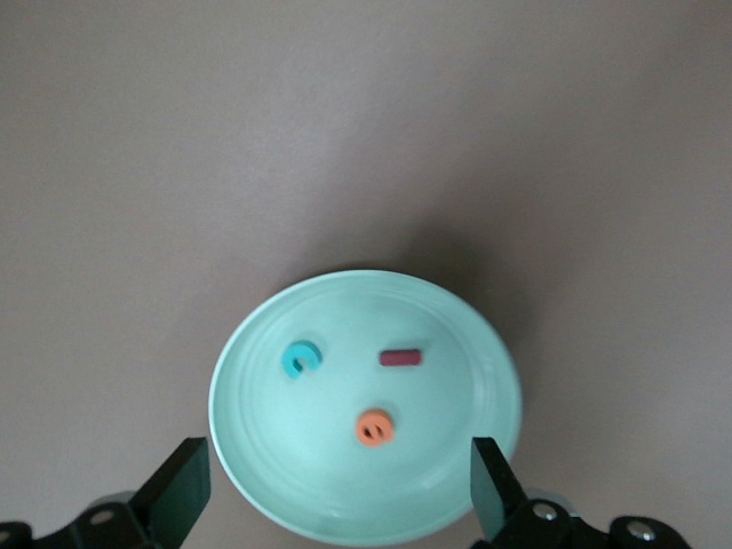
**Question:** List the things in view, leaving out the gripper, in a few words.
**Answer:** Turquoise plate, blue curved piece, dark red bar, orange round piece

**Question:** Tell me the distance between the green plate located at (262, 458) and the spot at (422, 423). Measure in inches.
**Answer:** 4.4

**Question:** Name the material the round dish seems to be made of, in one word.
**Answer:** Plastic

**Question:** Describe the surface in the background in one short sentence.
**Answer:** It is a plain, smooth grey-beige surface.

